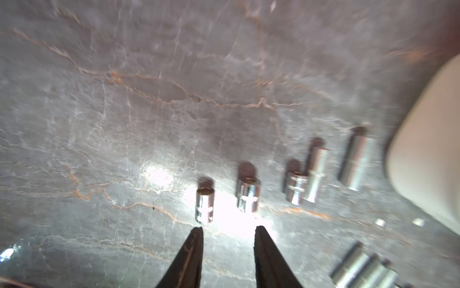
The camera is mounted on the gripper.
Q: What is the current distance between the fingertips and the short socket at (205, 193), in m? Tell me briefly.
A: The separation between the fingertips and the short socket at (205, 193) measures 0.050 m.
